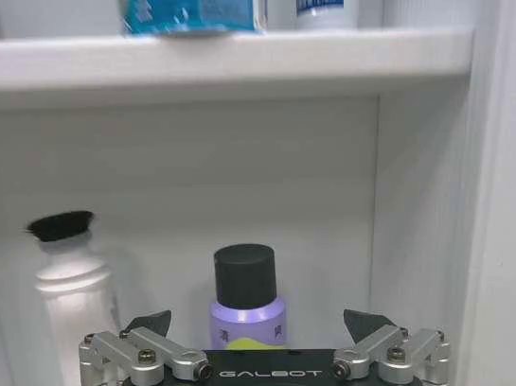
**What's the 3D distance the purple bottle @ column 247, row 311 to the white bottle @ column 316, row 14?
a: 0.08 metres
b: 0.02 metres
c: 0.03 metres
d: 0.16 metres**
d

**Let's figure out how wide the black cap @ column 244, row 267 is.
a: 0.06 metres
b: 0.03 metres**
b

